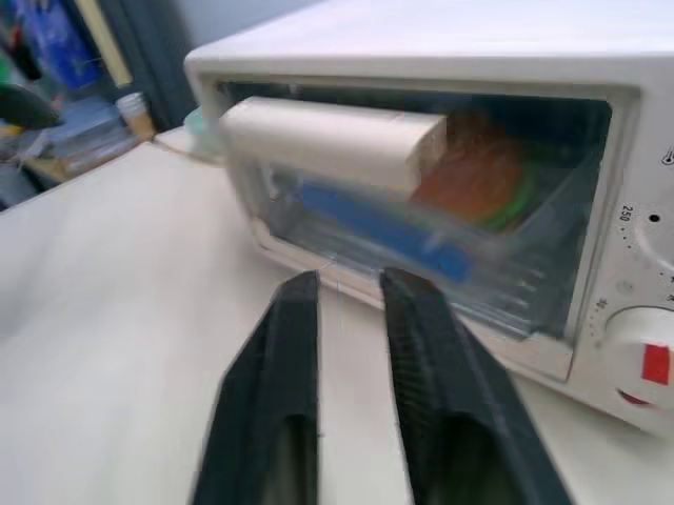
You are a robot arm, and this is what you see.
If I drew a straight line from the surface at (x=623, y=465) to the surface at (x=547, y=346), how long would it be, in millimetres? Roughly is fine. 64 mm
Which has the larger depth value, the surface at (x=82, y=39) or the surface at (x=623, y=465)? the surface at (x=82, y=39)
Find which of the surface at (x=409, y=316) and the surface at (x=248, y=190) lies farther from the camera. the surface at (x=248, y=190)
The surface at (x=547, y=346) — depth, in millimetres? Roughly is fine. 213 mm
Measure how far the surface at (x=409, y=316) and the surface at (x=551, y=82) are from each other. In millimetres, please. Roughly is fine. 119 mm
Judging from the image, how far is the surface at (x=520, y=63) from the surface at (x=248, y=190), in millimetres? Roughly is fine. 230 mm
